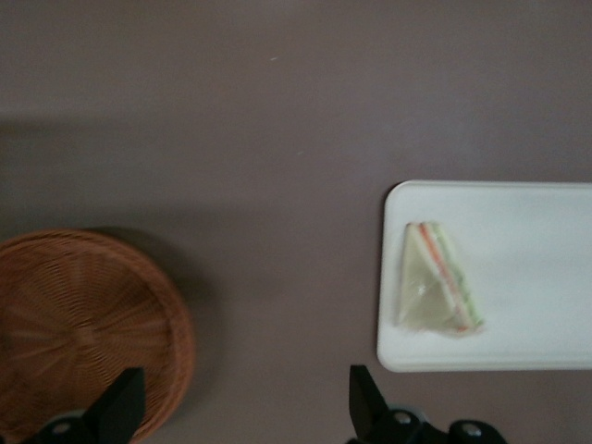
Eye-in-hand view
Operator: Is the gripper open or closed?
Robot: The gripper is open, with its jaws spread wide apart.
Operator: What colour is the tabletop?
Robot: Greyish brown
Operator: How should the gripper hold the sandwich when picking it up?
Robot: Gently, without squashing it
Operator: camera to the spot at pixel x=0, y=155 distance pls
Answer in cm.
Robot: 44.5 centimetres
